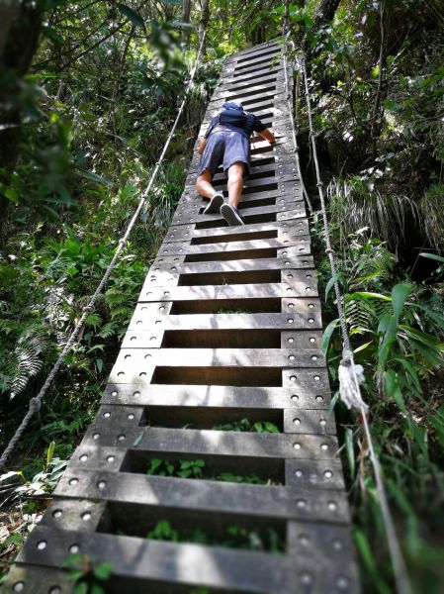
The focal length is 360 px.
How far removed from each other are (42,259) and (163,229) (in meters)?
1.29

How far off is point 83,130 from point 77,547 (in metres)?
5.26

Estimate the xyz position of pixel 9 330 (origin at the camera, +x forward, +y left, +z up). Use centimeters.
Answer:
(249, 148, -23)

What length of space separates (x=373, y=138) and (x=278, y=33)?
4939 millimetres

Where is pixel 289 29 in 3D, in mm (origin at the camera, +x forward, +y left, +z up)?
(4367, -821, 3267)

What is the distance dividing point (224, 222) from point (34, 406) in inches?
84.9

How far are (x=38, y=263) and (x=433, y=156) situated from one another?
3.65m

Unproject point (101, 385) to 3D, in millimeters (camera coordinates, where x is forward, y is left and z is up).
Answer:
(2471, 834, -611)

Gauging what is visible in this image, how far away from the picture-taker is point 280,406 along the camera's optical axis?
160cm

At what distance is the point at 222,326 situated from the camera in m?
2.03

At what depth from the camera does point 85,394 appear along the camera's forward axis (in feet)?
7.98

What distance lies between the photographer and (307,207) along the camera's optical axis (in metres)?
3.89

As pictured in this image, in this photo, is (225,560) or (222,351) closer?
(225,560)

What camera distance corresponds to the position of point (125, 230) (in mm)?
4164

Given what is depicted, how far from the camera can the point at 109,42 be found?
18.2 feet

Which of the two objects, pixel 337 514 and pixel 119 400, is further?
pixel 119 400

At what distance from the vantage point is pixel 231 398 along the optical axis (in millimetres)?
1655

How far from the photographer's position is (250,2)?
701cm

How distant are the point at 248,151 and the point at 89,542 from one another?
3443 mm

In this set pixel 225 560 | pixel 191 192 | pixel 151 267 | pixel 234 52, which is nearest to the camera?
pixel 225 560

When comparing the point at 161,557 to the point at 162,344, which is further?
the point at 162,344

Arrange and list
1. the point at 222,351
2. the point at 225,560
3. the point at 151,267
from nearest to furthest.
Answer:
the point at 225,560
the point at 222,351
the point at 151,267

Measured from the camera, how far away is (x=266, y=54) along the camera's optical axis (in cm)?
641
